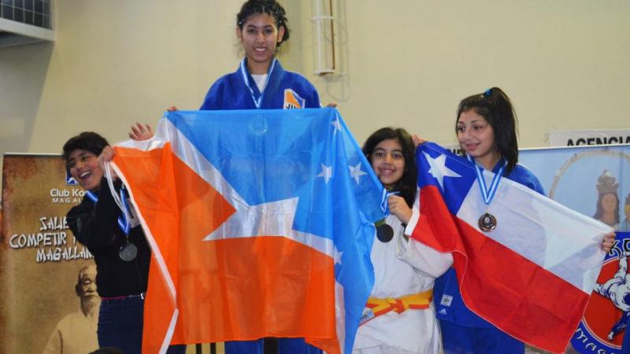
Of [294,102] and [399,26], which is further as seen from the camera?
[399,26]

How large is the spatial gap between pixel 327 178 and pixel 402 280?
22.4 inches

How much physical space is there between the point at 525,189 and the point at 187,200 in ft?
4.65

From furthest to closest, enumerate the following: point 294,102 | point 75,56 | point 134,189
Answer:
point 75,56
point 294,102
point 134,189

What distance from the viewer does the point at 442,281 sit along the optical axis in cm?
284

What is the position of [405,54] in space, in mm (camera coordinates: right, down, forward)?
(772, -1048, 5469)

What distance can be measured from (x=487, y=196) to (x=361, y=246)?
2.19 feet

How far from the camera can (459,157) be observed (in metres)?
2.84

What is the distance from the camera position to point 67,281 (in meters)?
4.53

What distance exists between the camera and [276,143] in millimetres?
2594

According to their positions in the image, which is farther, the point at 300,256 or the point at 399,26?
the point at 399,26

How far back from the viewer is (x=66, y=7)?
21.7ft

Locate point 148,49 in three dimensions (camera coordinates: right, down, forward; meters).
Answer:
(-1.59, -1.23, 6.12)

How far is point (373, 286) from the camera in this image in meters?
2.70

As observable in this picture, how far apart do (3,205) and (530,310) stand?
3451mm

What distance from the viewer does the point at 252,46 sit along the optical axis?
294 centimetres

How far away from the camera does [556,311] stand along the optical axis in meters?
2.69

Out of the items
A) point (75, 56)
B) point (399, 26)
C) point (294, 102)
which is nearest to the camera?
point (294, 102)

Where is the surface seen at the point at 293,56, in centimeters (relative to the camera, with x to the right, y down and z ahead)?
(-20, -110, 582)

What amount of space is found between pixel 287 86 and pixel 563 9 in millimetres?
3003

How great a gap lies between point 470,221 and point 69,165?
1.83 meters

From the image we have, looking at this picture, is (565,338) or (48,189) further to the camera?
(48,189)

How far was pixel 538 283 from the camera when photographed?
2719 millimetres
